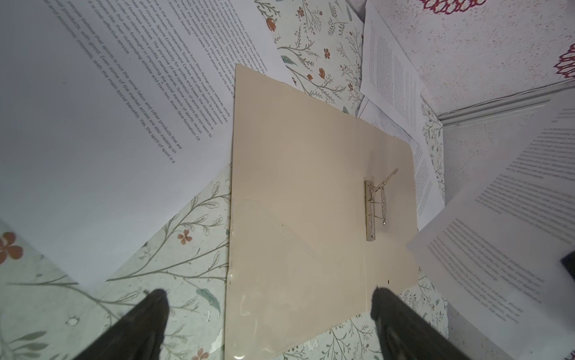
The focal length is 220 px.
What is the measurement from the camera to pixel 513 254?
9.82 inches

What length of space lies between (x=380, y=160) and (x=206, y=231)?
1.225ft

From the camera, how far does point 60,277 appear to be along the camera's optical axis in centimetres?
13.7

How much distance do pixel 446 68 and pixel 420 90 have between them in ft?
0.236

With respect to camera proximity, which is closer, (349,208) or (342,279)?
(342,279)

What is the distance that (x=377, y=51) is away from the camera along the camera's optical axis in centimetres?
48.7

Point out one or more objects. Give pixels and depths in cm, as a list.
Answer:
- fastener (371, 212): 40.7 cm

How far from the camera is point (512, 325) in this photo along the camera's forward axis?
25.1cm

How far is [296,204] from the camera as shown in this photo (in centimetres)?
28.5

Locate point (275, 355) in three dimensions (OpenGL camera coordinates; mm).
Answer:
(-14, -185, -246)

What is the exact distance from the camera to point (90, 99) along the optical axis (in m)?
0.154

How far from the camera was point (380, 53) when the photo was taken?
19.51 inches

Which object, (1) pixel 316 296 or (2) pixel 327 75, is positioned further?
(2) pixel 327 75

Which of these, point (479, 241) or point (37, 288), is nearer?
point (37, 288)

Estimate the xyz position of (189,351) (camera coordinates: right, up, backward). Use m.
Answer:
(-0.087, -0.142, -0.189)

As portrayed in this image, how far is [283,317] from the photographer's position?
25.8cm

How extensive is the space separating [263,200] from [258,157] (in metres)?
0.047

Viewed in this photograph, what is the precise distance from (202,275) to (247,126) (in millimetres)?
152
